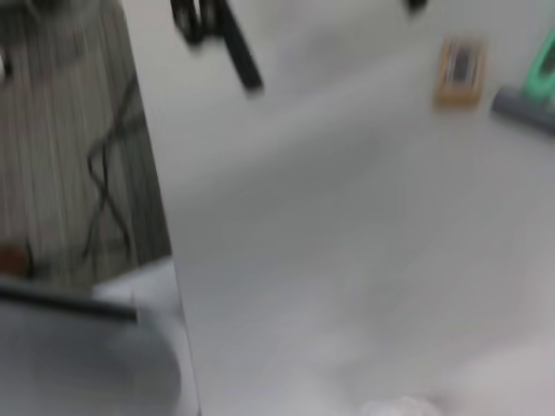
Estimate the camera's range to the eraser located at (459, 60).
That's 27.6 cm.
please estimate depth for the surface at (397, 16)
I'd say 30.8 cm.
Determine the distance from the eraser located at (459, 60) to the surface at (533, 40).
I get 4.1 cm.
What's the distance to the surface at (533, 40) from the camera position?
27.7 cm.
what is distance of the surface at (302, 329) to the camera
I'd say 28.3 cm.
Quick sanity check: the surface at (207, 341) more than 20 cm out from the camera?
yes
